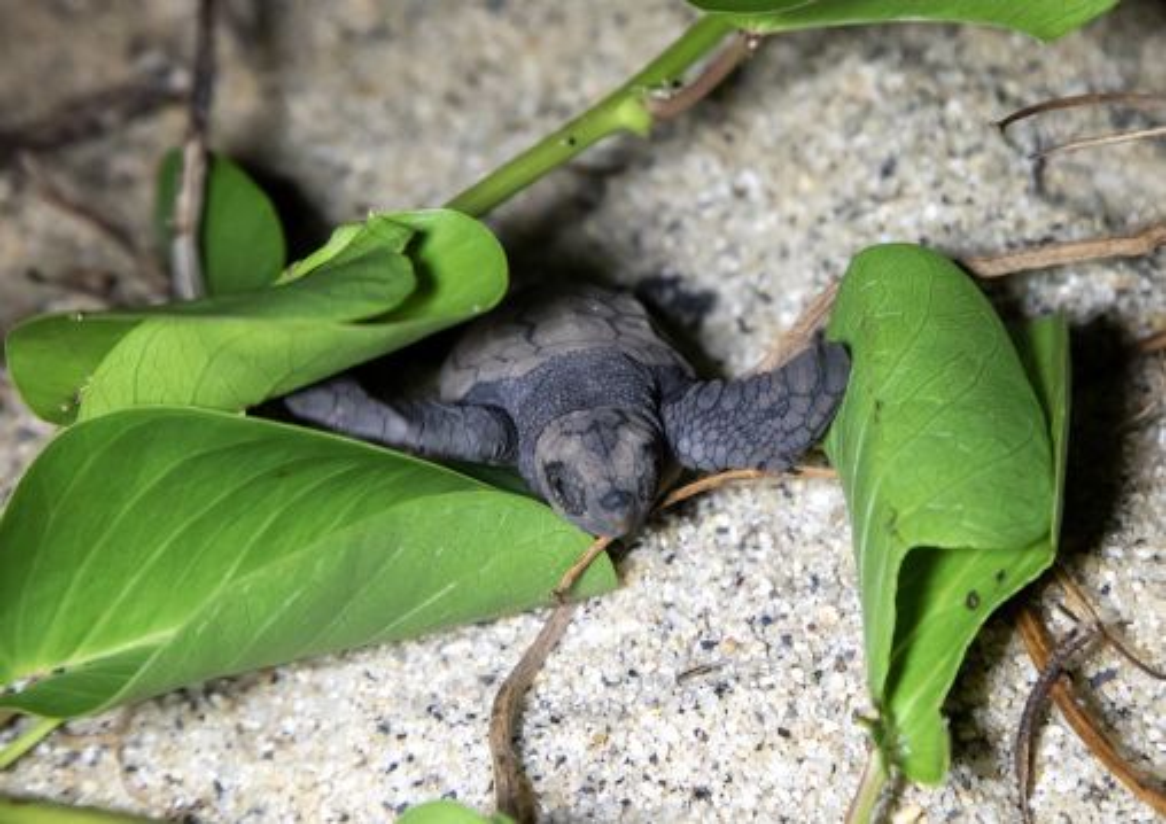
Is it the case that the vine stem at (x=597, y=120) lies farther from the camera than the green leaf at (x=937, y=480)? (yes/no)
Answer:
yes
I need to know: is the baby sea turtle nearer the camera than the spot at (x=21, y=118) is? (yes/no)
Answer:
yes
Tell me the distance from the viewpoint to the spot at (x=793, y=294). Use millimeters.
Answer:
about 240mm
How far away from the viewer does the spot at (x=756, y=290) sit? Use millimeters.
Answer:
about 245mm
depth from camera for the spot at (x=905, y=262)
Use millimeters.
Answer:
about 184mm
